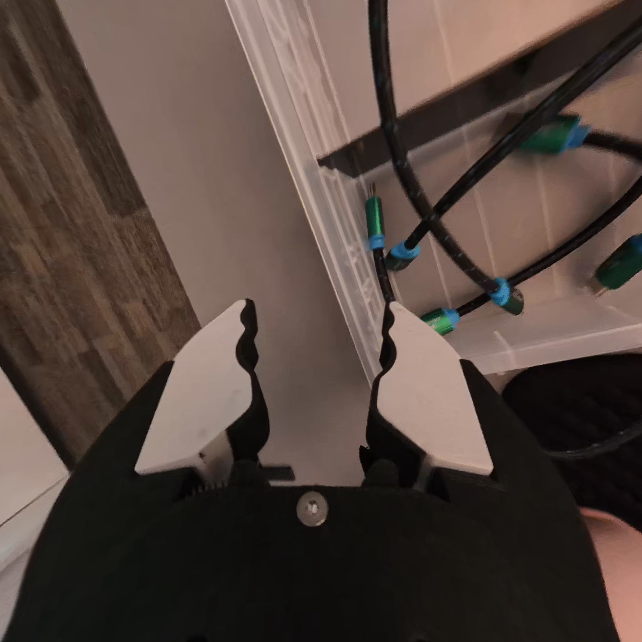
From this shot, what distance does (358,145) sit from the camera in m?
0.132

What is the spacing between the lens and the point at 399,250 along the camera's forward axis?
0.568 ft

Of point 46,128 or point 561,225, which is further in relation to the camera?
point 46,128

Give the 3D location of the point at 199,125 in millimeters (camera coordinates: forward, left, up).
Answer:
(214, 97, 155)

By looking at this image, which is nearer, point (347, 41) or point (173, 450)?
point (173, 450)

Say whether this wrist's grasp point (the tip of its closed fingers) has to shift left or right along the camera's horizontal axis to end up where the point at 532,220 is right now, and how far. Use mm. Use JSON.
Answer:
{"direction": "right", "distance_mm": 141}

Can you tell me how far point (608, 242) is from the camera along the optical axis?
0.173m

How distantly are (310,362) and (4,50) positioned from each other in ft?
5.774

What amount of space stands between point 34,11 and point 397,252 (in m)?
1.655

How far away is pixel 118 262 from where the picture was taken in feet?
3.956

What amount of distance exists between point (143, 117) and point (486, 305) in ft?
1.035

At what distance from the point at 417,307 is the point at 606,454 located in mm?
173

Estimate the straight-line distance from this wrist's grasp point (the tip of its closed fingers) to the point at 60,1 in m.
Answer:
0.318

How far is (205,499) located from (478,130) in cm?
23.1

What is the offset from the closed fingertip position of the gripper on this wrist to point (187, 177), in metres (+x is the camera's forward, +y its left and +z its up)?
(0.088, 0.114, 0.114)

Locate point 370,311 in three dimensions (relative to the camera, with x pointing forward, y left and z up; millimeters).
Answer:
(158, -29, 6)

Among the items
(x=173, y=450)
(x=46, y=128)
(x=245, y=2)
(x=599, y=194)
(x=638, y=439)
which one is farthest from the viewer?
(x=46, y=128)

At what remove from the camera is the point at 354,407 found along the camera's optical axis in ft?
0.874

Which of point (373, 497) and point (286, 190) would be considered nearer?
point (373, 497)

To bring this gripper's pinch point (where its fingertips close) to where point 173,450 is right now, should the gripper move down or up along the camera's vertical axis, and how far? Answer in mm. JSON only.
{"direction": "down", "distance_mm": 40}

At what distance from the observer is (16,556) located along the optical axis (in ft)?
4.345

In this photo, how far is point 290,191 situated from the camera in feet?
0.701

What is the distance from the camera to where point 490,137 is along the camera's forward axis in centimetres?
17.1

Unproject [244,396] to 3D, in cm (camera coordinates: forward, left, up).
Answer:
(7.7, 2.2, -2.1)

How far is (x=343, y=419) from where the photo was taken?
275mm

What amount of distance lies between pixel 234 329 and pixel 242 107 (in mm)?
192

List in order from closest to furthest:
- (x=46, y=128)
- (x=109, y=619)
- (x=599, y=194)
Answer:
(x=109, y=619)
(x=599, y=194)
(x=46, y=128)
